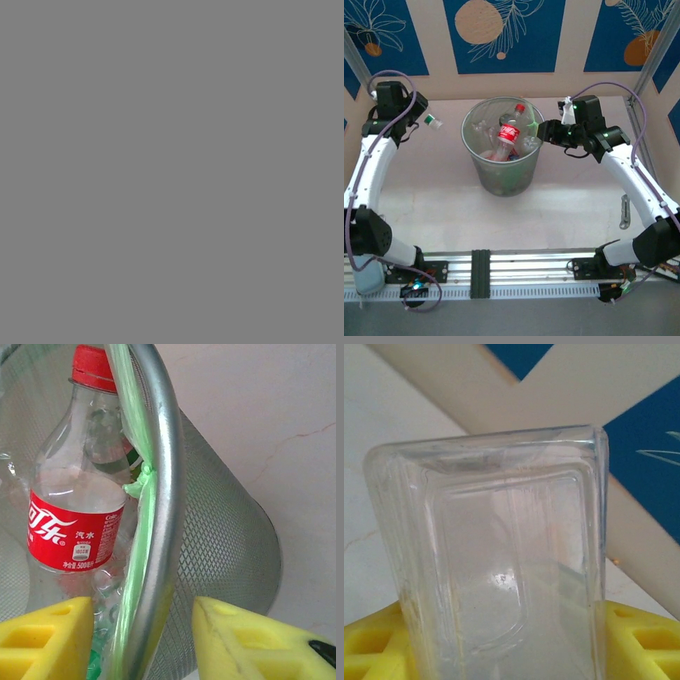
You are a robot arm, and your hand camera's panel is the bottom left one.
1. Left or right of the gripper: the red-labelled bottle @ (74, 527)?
Left
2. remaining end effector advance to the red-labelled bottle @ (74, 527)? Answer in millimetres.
72 mm
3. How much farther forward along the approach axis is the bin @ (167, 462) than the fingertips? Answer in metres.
0.013 m
